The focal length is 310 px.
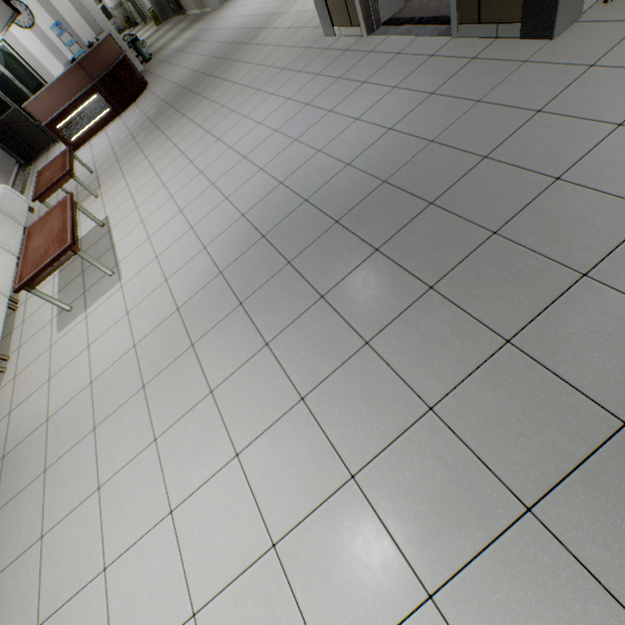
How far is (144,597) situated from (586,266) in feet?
9.27

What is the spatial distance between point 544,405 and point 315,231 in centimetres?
186

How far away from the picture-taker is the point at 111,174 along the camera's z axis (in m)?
5.73

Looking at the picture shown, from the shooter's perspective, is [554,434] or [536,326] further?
[536,326]

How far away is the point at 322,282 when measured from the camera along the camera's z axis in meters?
2.23

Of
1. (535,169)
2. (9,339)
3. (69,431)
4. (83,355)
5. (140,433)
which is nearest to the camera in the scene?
(535,169)

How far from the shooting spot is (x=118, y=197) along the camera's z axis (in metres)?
4.93

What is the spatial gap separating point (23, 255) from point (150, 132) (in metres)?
3.71

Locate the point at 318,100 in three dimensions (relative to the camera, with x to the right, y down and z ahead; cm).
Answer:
(8, -253, 373)

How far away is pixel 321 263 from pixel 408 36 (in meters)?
3.24

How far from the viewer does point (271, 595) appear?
4.60 ft

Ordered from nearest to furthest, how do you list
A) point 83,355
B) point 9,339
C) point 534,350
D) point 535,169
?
point 534,350 → point 535,169 → point 83,355 → point 9,339

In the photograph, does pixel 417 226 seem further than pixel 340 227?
No

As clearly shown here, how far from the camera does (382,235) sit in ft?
7.27

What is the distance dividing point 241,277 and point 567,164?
2.34 m

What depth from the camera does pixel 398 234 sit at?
2156 mm

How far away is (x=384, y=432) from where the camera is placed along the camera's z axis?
1553 millimetres

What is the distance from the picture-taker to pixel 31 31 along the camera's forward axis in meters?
8.62

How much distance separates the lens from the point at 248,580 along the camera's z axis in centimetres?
147

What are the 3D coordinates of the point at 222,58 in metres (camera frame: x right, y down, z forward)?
(-1.93, -5.43, 6.67)

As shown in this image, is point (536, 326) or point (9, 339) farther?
point (9, 339)

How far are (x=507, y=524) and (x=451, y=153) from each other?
7.63 ft

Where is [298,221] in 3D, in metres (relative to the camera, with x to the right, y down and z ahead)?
(-0.12, -0.79, 2.71)
